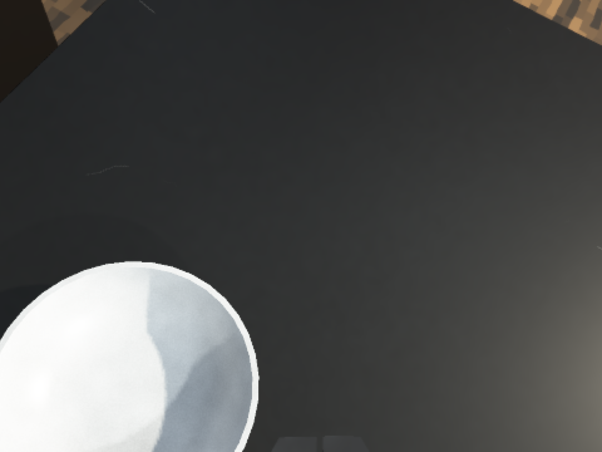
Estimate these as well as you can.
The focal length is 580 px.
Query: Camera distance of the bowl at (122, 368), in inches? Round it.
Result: 12
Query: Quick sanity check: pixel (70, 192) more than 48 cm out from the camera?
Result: No.
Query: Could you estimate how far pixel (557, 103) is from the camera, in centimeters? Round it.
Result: 42
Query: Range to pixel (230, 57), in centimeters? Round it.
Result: 40
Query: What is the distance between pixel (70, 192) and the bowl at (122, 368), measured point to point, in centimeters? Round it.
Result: 11
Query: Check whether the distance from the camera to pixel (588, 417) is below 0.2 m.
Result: No.
